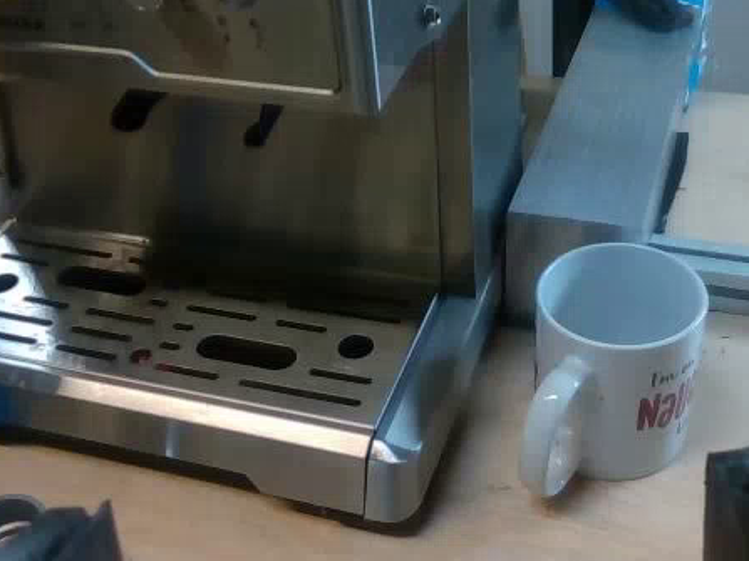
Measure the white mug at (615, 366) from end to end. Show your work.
Real size ≈ 12.0 cm
Edge pixels: (605, 478), (627, 245)
Size in the image = sqrt((627 - 605)^2 + (478 - 245)^2) = 234 px
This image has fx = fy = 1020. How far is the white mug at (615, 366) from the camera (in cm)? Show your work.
Distance from the camera = focal length * real size / size in the image = 1020 * 12.0 / 234 = 52.3 cm
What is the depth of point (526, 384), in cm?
58.8
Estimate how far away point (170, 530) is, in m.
0.528
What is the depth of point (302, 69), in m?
0.376
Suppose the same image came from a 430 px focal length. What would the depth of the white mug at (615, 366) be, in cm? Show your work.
Distance from the camera = focal length * real size / size in the image = 430 * 12.0 / 234 = 22.1 cm
